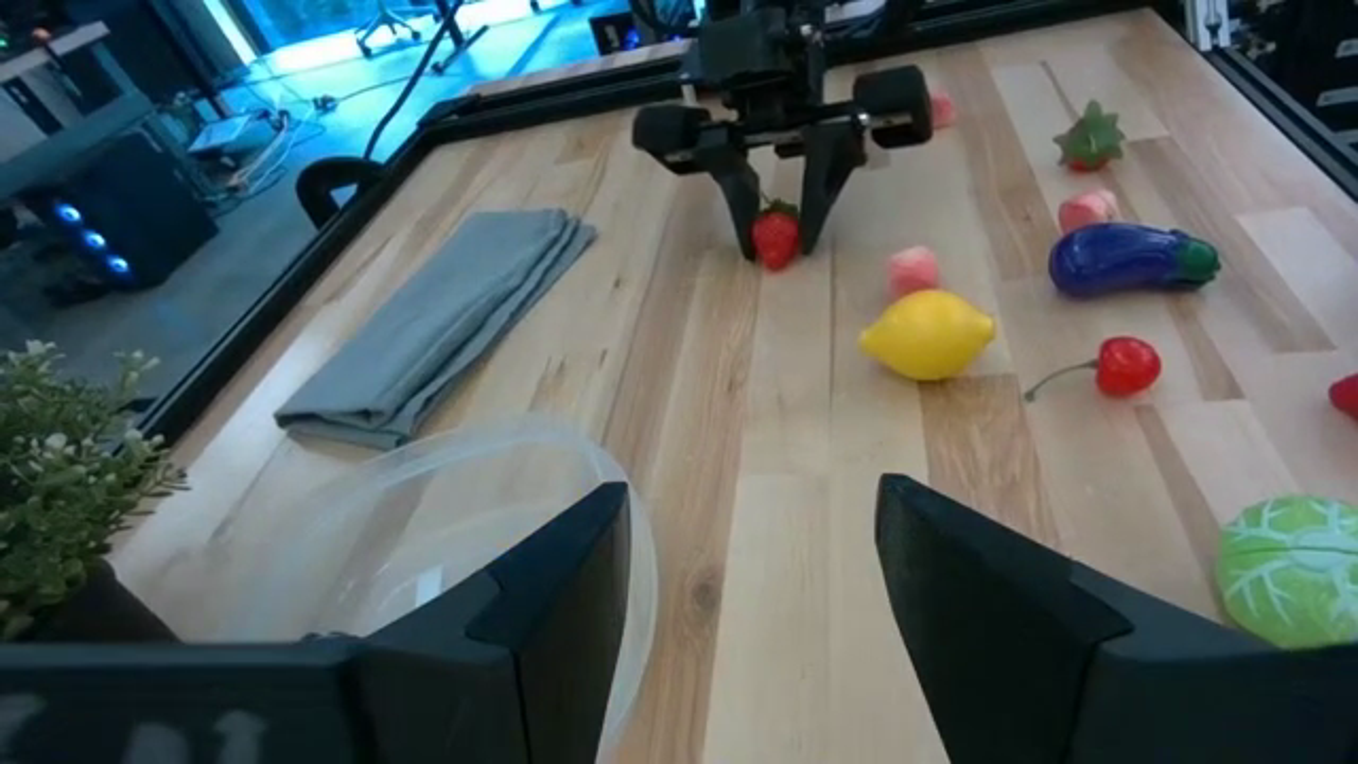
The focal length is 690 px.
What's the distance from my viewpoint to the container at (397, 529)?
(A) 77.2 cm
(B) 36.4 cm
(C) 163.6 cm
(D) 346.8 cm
B
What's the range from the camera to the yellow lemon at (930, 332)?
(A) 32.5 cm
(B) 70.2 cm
A
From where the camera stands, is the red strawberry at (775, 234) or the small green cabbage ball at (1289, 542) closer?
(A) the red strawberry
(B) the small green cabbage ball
B
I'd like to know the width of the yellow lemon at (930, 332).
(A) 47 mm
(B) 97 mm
A
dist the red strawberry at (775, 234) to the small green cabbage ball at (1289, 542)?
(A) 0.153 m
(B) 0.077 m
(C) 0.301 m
C
